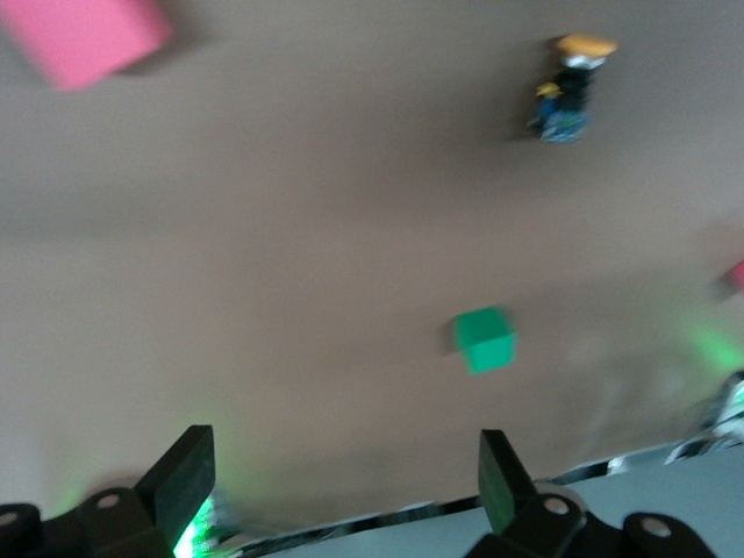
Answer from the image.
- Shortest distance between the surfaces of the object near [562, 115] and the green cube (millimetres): 206
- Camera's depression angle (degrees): 51
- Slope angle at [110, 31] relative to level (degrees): 2
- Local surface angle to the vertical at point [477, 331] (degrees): 1
